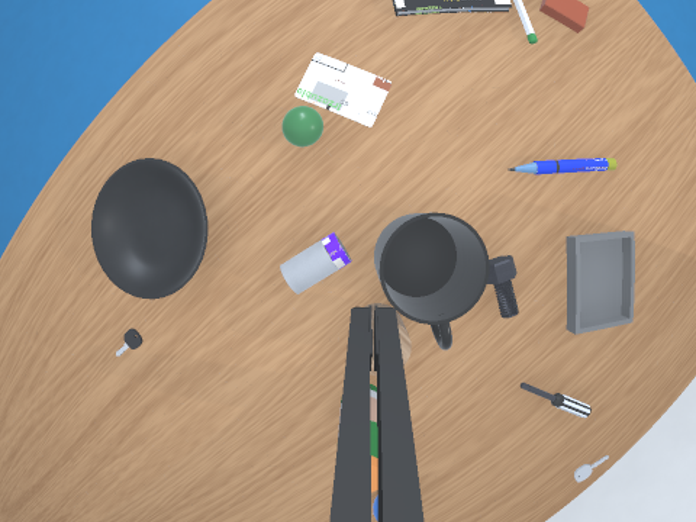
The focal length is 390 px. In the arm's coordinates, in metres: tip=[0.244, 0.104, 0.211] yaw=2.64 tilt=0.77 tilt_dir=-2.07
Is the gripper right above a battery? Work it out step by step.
Battery: at (315, 263)
Going straight down, the gripper lands at: (362, 252)
Offset right in the picture ~ -0.043 m
Offset up in the picture ~ -0.007 m
Picture right, in the arm's axes = (cos(yaw), sin(yaw)) = (cos(2.64), sin(2.64)) = (-0.877, 0.481)
Picture up, in the arm's axes = (-sin(yaw), cos(yaw)) = (-0.481, -0.877)
Move = offset right * picture right + offset up * picture up = -0.043 * (-0.877, 0.481) + (-0.007) * (-0.481, -0.877) = (0.041, -0.015) m
Target = tip + move = (0.244, 0.104) + (0.041, -0.015) = (0.285, 0.089) m
Length of the move = sqrt(0.041**2 + (-0.015)**2) = 0.044 m
Lined up (within 0.02 m)? 0.044 >= 0.02, so no
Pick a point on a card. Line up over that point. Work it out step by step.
Card: at (342, 89)
Going straight down, the gripper lands at: (362, 252)
Offset right in the picture ~ -0.020 m
Offset up in the picture ~ 0.166 m
Picture right, in the arm's axes = (cos(yaw), sin(yaw)) = (cos(2.64), sin(2.64)) = (-0.877, 0.481)
Picture up, in the arm's axes = (-sin(yaw), cos(yaw)) = (-0.481, -0.877)
Move = offset right * picture right + offset up * picture up = -0.020 * (-0.877, 0.481) + 0.166 * (-0.481, -0.877) = (-0.062, -0.155) m
Target = tip + move = (0.244, 0.104) + (-0.062, -0.155) = (0.182, -0.051) m
Length of the move = sqrt((-0.062)**2 + (-0.155)**2) = 0.167 m
Lined up before moving (within 0.02 m)? 0.167 >= 0.02, so no
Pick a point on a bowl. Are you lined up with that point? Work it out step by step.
Bowl: at (150, 228)
Going straight down, the gripper lands at: (362, 252)
Offset right in the picture ~ -0.228 m
Offset up in the picture ~ 0.024 m
Picture right, in the arm's axes = (cos(yaw), sin(yaw)) = (cos(2.64), sin(2.64)) = (-0.877, 0.481)
Picture up, in the arm's axes = (-sin(yaw), cos(yaw)) = (-0.481, -0.877)
Move = offset right * picture right + offset up * picture up = -0.228 * (-0.877, 0.481) + 0.024 * (-0.481, -0.877) = (0.188, -0.131) m
Target = tip + move = (0.244, 0.104) + (0.188, -0.131) = (0.432, -0.027) m
Length of the move = sqrt(0.188**2 + (-0.131)**2) = 0.229 m
Lined up (within 0.02 m)? 0.229 >= 0.02, so no
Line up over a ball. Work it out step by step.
Ball: at (302, 126)
Going straight down, the gripper lands at: (362, 252)
Offset right in the picture ~ -0.055 m
Offset up in the picture ~ 0.117 m
Picture right, in the arm's axes = (cos(yaw), sin(yaw)) = (cos(2.64), sin(2.64)) = (-0.877, 0.481)
Picture up, in the arm's axes = (-sin(yaw), cos(yaw)) = (-0.481, -0.877)
Move = offset right * picture right + offset up * picture up = -0.055 * (-0.877, 0.481) + 0.117 * (-0.481, -0.877) = (-0.008, -0.129) m
Target = tip + move = (0.244, 0.104) + (-0.008, -0.129) = (0.236, -0.025) m
Length of the move = sqrt((-0.008)**2 + (-0.129)**2) = 0.129 m
Lined up before moving (within 0.02 m)? 0.129 >= 0.02, so no
